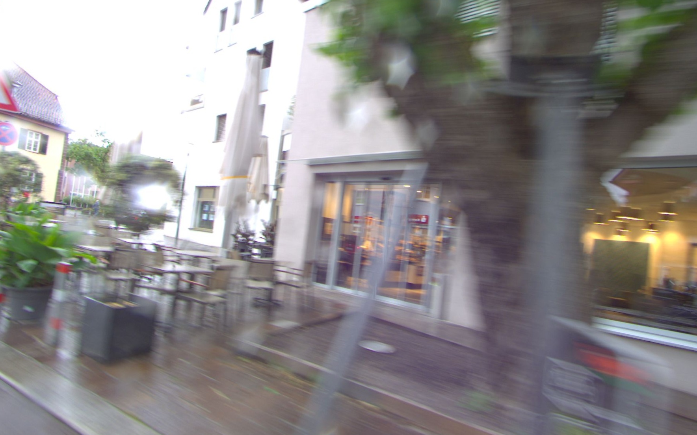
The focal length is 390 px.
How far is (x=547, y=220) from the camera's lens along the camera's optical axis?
98.4 inches

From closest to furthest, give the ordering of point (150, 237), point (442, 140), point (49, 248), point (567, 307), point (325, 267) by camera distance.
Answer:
point (567, 307) < point (442, 140) < point (150, 237) < point (49, 248) < point (325, 267)

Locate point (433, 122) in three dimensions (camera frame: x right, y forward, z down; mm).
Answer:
(478, 2233, -519)

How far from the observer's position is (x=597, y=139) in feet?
8.19

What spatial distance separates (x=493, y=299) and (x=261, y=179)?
10.4 meters

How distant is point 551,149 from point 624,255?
1504 cm

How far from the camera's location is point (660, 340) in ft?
17.4

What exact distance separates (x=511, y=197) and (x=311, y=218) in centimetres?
771

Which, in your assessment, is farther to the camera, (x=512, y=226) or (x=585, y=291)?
(x=585, y=291)

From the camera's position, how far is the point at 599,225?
2.53 meters

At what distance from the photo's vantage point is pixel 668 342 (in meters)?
5.23

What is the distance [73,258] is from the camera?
15.4 ft

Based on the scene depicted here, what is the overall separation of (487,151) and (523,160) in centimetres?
30

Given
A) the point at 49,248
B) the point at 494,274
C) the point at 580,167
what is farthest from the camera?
the point at 49,248

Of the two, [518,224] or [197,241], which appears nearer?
[518,224]

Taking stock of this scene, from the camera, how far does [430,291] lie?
7.77 m

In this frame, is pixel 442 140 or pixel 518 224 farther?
pixel 518 224

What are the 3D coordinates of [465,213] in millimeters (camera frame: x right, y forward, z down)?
(759, 2541, -26)

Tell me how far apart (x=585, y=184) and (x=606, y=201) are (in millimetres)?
224

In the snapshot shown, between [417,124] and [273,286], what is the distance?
4833 millimetres

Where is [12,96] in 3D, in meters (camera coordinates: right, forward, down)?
(-4.57, 5.24, -1.58)

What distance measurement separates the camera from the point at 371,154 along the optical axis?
28.6ft

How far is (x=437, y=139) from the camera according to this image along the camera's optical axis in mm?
2304
